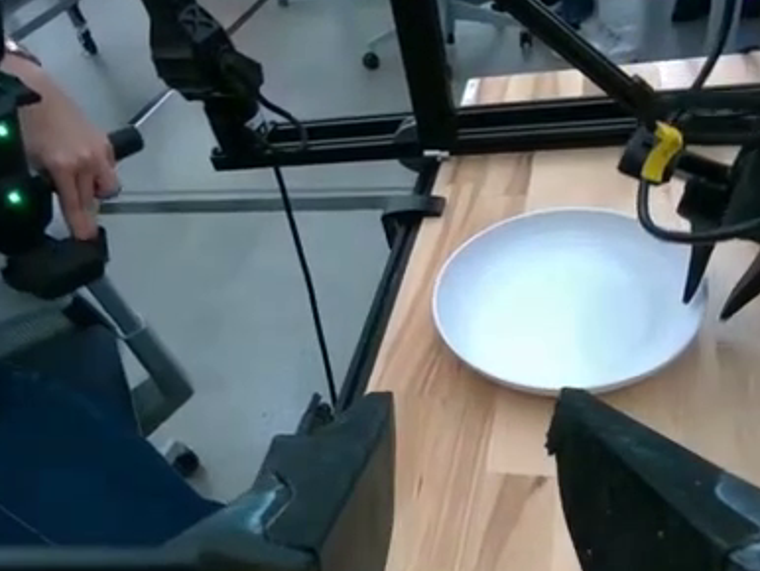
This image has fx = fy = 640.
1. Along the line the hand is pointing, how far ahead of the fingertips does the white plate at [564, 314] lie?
~0.351 metres
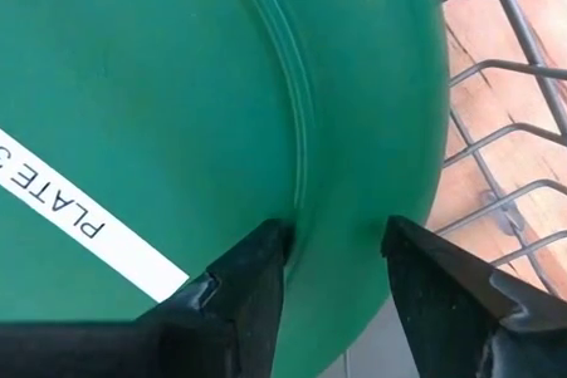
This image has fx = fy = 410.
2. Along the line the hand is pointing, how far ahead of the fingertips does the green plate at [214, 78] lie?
~0.018 metres
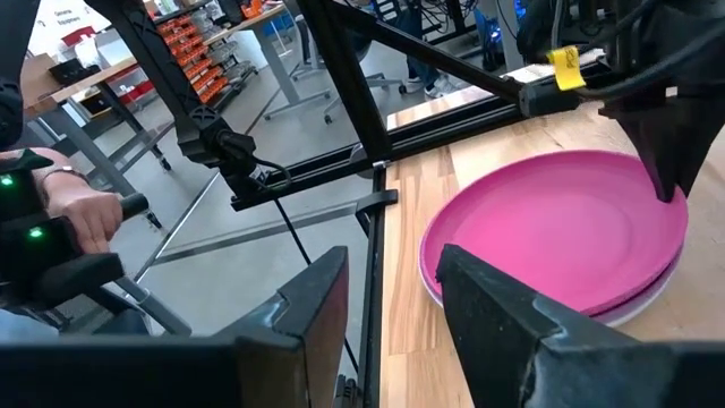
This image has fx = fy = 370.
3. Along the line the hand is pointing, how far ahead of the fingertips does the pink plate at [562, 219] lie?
~0.188 metres
